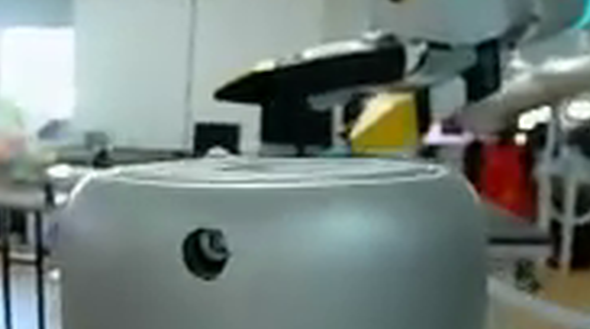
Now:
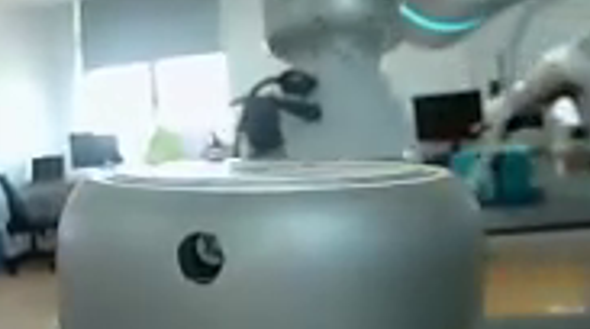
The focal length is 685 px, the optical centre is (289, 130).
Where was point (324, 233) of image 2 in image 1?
moved
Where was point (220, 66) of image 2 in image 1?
[68, 42]
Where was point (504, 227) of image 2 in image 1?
hidden
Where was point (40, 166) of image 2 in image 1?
out of view
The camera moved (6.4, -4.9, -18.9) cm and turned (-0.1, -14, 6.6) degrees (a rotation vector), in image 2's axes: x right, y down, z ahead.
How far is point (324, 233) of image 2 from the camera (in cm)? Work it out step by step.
In image 1: it moved, so can't triangulate
Estimated depth ≈ 6.7 cm
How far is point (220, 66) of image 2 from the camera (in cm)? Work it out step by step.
In image 1: (68, 42)
Lens distortion: too large to triangulate
Estimated depth ≈ 564.6 cm
